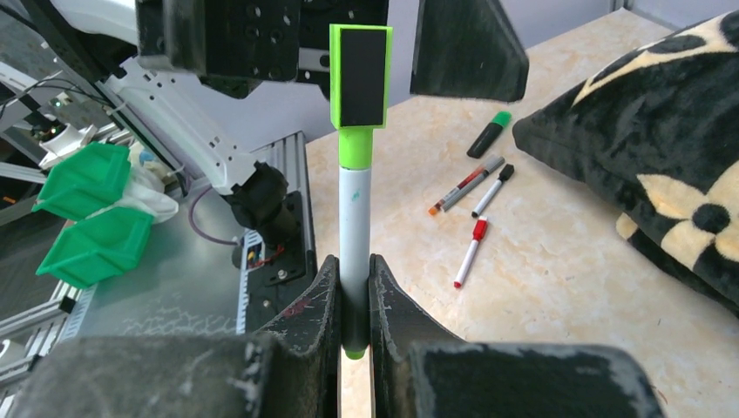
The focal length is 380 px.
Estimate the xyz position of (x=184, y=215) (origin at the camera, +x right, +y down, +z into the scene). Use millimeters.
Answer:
(-399, 8, 807)

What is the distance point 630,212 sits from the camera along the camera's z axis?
1.256 feet

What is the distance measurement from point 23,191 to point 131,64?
3.14 m

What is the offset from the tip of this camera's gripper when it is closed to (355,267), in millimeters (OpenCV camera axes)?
(-1, -3, -31)

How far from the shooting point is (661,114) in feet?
1.12

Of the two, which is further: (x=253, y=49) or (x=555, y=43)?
(x=555, y=43)

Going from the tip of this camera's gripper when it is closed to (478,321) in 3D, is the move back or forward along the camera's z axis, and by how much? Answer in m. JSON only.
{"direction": "forward", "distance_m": 0.294}

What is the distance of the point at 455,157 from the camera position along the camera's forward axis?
0.64m

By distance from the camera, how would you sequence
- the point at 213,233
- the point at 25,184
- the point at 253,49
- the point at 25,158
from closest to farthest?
the point at 253,49 < the point at 213,233 < the point at 25,158 < the point at 25,184

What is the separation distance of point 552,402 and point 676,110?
40.8cm

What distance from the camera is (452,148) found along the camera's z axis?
654 mm

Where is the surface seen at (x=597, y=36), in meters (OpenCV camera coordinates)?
(0.439, -0.339, 0.719)

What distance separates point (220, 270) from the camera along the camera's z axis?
0.65m

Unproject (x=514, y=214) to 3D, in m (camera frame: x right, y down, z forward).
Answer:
(0.201, 0.004, 0.521)

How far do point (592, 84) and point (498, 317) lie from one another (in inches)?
11.13

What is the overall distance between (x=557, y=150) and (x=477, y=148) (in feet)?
0.53

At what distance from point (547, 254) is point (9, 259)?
3.61 m

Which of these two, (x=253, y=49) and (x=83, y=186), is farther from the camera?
(x=83, y=186)

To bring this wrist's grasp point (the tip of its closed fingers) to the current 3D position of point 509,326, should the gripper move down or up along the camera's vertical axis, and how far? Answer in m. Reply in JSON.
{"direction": "down", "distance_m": 0.110}

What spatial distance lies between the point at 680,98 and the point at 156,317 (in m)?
0.76

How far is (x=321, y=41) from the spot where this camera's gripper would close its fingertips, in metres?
0.11

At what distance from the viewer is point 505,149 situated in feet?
1.99

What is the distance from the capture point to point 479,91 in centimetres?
13.0

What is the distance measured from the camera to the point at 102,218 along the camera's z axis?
0.77m

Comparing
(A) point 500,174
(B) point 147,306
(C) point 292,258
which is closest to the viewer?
(A) point 500,174

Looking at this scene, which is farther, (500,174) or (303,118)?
(303,118)

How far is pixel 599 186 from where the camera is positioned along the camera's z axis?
41.8 cm
